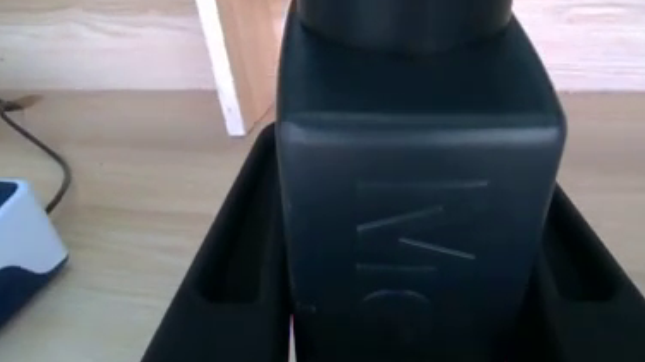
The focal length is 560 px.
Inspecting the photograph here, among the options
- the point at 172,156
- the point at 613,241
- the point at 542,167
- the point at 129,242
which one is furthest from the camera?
the point at 172,156

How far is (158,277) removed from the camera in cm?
35.9

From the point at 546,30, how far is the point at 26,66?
1.942 feet

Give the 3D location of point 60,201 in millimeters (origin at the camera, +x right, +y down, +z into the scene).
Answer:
(-209, 16, 461)

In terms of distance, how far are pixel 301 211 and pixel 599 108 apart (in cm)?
43.2

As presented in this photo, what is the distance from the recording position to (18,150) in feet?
1.833

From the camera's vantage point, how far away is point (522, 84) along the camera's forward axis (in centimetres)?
6.9

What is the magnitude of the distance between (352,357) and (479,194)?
3.6cm

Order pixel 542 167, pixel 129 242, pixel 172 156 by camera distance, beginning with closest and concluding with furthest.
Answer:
pixel 542 167, pixel 129 242, pixel 172 156

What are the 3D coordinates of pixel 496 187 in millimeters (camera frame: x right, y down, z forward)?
(22, 1, 69)

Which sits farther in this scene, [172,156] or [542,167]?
[172,156]

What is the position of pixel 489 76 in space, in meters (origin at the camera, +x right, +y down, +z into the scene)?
(0.021, -0.013, 0.070)

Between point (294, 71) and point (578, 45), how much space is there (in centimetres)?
43.8

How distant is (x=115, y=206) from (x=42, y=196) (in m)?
0.080

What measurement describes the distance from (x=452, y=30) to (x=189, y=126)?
0.487m

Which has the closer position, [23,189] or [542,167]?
[542,167]

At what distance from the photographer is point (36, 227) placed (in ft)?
1.172

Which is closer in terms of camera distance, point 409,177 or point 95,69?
point 409,177

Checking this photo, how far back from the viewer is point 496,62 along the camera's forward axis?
72 mm

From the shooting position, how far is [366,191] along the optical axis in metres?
0.070

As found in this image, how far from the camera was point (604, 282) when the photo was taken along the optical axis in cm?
8.4

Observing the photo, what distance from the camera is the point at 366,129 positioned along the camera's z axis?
0.065 meters

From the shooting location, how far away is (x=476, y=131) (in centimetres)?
6.5
